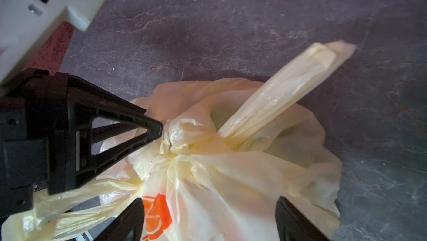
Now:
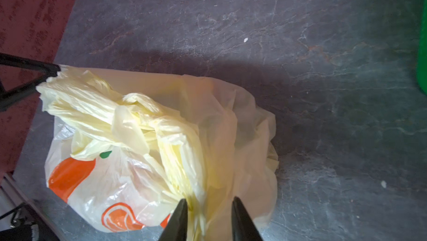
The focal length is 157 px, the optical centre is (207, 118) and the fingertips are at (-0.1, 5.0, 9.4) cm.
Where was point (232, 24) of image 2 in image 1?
[300, 46]
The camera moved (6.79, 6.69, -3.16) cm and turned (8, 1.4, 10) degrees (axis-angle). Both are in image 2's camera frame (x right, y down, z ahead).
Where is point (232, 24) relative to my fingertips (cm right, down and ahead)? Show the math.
Same point in image 1: (300, 46)
Lens distortion: small
With the camera's turn undone = (300, 46) rotated by (-8, -1.4, -10) degrees = (279, 58)
Shift in x = 279 - 232 = 47 px
Pixels from centre = 279 - 207 = 72 px
Depth = (focal length · move right - pixels from centre · move ahead) / shift = (157 · 6.79 - 72 · (-3.16)) / 47 = (1066.03 - (-227.52)) / 47 = 1293.55 / 47 = 27.5 cm
Right of the camera ≈ 4.4 cm
Down from the camera ≈ -15.5 cm
Offset = (right, down, depth) - fingertips = (4.4, -15.5, 27.5) - (-0.1, 5.0, 9.4) = (4.5, -20.5, 18.1) cm
Between the fingers? no
